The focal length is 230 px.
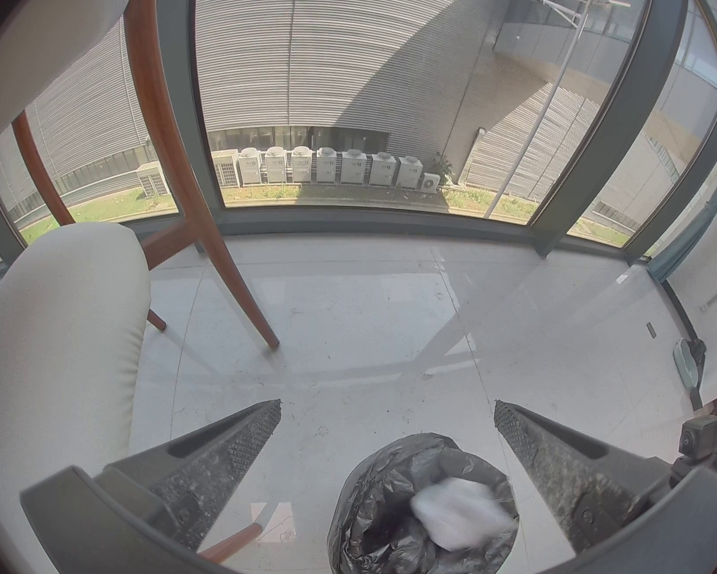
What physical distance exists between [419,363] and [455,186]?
63.6 cm

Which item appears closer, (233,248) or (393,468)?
(393,468)

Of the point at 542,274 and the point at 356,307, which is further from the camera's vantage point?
the point at 542,274

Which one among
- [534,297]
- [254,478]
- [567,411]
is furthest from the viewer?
[534,297]

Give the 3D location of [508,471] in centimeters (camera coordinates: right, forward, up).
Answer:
(37.4, 39.8, -47.5)

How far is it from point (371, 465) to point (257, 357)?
0.39 metres

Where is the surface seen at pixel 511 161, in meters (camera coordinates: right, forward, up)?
(0.550, 0.661, 0.468)

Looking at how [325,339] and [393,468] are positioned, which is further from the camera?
[325,339]

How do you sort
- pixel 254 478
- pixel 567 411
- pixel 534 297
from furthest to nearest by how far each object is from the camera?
pixel 534 297
pixel 567 411
pixel 254 478

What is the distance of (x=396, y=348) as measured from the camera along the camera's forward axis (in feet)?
1.90

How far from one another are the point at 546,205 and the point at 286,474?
54.10 inches

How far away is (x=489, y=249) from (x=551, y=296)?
0.34 metres

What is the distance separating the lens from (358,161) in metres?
0.68

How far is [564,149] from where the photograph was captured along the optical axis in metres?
0.58

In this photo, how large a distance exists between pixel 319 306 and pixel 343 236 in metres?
0.29

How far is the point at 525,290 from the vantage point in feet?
2.49

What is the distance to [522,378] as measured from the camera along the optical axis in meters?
0.55

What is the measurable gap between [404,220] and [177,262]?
2.632 ft

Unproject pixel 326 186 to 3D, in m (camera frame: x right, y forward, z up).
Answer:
(-0.113, 0.743, 0.341)

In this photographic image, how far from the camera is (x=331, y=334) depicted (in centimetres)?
58.2

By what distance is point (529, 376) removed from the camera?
0.55 meters

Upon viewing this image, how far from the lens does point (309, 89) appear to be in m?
0.49

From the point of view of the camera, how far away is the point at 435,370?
1.811 feet
